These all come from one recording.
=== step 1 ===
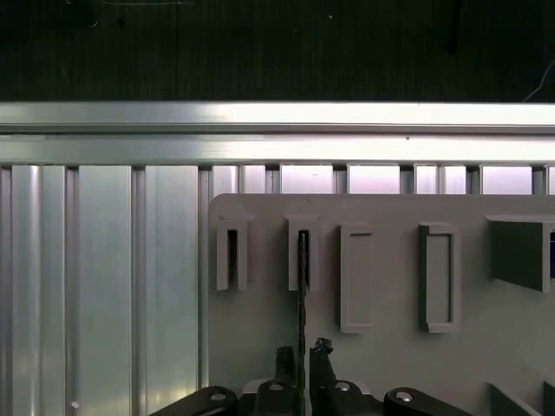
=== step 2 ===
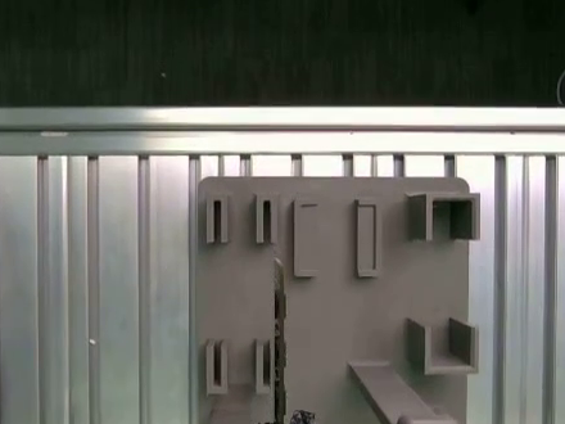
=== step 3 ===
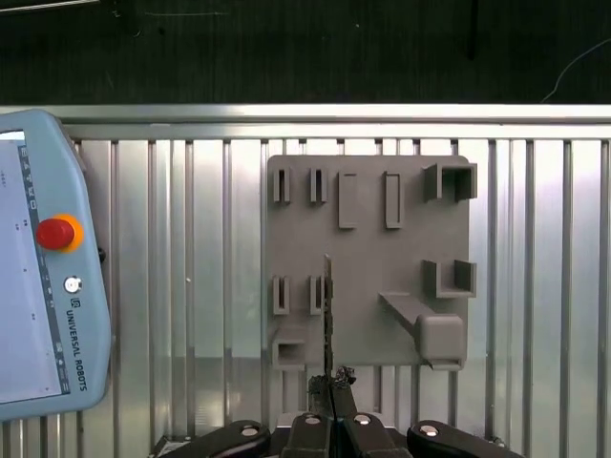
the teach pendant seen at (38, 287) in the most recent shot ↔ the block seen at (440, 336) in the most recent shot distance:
0.367 m
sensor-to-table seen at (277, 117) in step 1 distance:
0.201 m
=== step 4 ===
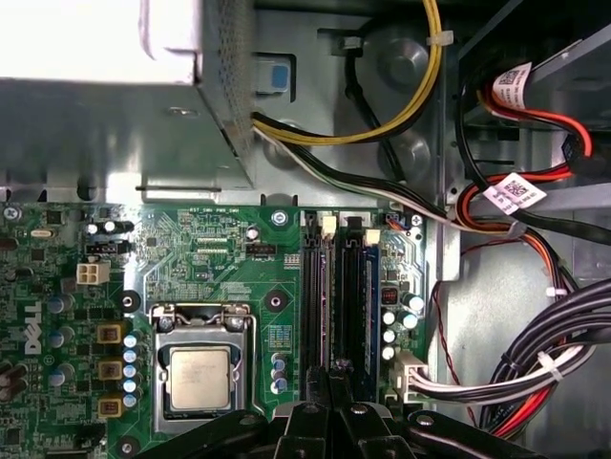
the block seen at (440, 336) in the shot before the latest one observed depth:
0.251 m
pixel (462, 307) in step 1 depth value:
0.196 m
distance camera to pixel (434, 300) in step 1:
0.186 m
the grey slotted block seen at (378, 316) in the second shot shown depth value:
0.390 m
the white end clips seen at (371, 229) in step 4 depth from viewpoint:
0.184 m
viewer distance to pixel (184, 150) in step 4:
0.103 m
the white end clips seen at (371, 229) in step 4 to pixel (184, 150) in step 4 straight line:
0.106 m
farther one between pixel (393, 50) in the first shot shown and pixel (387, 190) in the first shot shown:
pixel (393, 50) in the first shot shown
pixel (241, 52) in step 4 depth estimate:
0.122 m
